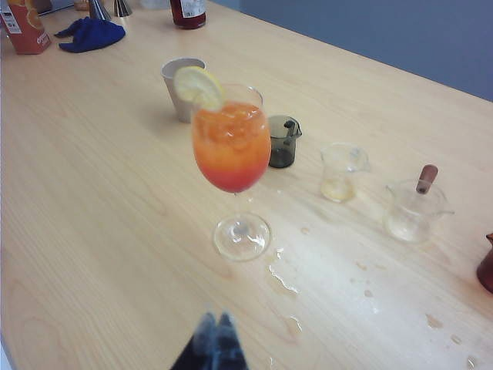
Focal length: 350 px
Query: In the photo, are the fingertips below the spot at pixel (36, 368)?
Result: No
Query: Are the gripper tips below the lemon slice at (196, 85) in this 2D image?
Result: Yes
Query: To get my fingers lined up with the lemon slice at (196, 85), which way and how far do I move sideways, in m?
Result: Left 0.046 m
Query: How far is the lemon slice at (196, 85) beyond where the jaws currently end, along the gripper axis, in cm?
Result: 25.3 cm
